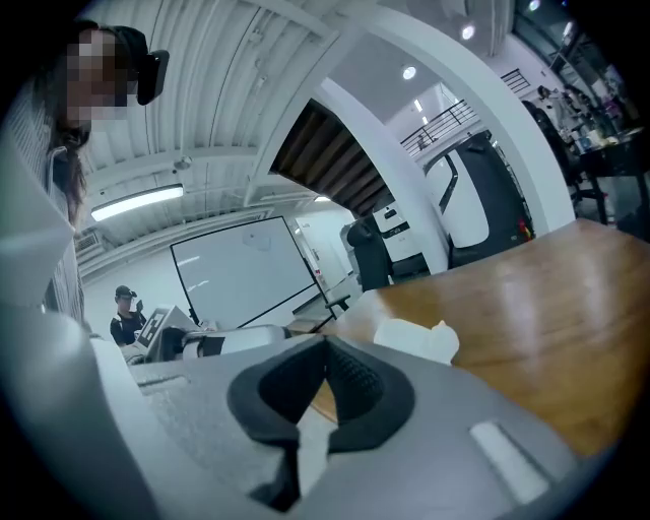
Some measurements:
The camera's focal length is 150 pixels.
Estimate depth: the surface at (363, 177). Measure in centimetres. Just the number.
249.3

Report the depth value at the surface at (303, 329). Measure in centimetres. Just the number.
226.4

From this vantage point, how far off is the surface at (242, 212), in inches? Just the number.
103.2

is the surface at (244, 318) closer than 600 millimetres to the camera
No

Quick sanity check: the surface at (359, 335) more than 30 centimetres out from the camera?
Yes

